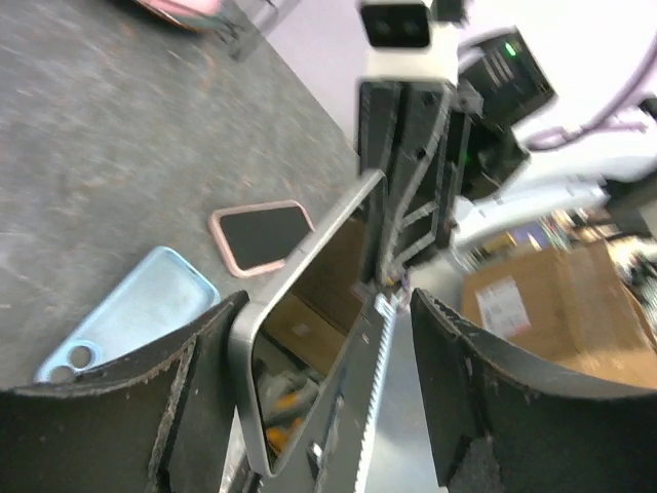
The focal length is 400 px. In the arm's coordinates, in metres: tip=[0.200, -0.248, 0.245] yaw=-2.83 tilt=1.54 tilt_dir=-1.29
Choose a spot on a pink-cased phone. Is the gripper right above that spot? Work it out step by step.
Pink-cased phone: at (216, 226)
Spot straight below the gripper: (315, 306)
Offset right in the image ≈ 0.043 m, ignoring height (the point only appears left of the landing spot because of the viewpoint)
Offset up in the image ≈ 0.199 m
Image right, in the arm's axes = (cos(yaw), sin(yaw)) = (cos(-2.83), sin(-2.83)) = (-0.952, -0.307)
Image up, in the arm's axes = (-sin(yaw), cos(yaw)) = (0.307, -0.952)
Move = offset right × image right + offset up × image up = 0.043 × (-0.952, -0.307) + 0.199 × (0.307, -0.952) = (0.020, -0.203) m
New position = tip + move = (0.200, -0.248) + (0.020, -0.203) = (0.220, -0.451) m
Distance to move = √(0.020² + (-0.203)²) = 0.204 m
Lined up (within 0.02 m)? 0.204 ≥ 0.02, so no
